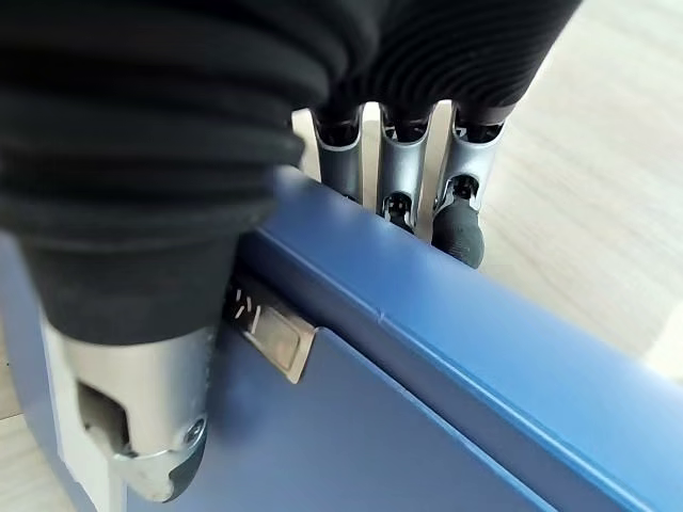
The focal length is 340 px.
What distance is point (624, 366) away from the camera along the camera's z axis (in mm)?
82

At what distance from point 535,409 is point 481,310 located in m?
0.024

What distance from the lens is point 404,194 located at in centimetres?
13.2

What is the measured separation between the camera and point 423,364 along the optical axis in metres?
0.067

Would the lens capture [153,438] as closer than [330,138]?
Yes

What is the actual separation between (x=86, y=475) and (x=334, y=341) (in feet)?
0.467

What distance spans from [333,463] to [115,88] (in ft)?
0.299

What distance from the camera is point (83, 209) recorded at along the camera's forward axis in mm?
50

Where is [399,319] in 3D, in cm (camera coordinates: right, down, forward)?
(1.5, 0.9, 6.9)

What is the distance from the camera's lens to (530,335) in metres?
0.080

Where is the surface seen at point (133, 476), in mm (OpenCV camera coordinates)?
(-50, 53, 87)

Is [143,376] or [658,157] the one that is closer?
[143,376]

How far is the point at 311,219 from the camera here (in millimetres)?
90

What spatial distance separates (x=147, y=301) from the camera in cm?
6.1

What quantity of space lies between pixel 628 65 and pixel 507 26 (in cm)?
13.0

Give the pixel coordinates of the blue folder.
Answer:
(449, 363)

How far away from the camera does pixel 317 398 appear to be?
8.2 cm

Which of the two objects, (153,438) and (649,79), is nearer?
(153,438)
